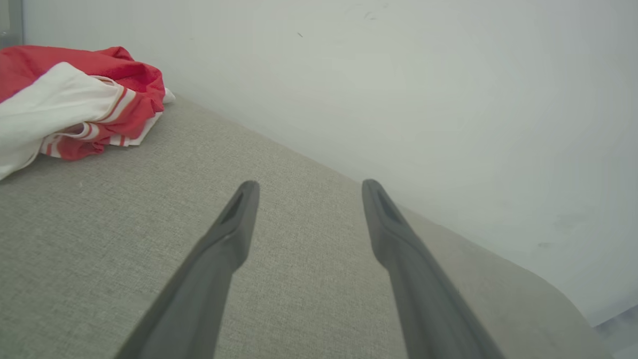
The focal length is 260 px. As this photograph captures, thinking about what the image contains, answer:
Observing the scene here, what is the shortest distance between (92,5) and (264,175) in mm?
588

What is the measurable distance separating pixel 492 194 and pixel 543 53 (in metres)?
0.340

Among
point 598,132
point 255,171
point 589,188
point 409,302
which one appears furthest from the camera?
point 589,188

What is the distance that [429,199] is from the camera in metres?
0.694

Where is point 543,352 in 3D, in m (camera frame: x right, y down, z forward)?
(0.322, 0.249, 0.360)

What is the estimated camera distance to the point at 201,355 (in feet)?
0.199

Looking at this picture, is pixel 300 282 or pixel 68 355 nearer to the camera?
pixel 68 355

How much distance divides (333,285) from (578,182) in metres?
0.735

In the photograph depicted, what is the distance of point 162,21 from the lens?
0.533 meters

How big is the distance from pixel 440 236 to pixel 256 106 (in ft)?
1.571

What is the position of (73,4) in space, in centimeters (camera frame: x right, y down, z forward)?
(-54.8, -39.0, 53.0)

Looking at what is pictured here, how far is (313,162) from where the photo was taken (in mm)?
477

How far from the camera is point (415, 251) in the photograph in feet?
0.238

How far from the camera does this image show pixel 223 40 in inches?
21.37

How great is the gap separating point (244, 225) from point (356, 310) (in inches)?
8.87

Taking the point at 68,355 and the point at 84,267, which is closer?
the point at 68,355

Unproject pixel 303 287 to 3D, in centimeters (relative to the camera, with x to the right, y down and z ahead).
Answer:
(-1.6, 10.5, 25.9)

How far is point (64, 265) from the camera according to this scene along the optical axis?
0.597 feet

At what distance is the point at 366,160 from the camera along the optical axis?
651 mm

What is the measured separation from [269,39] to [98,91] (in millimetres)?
378

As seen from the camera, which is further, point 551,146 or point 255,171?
point 551,146

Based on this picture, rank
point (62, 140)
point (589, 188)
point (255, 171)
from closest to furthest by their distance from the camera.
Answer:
point (62, 140) → point (255, 171) → point (589, 188)

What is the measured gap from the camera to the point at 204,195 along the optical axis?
0.941ft
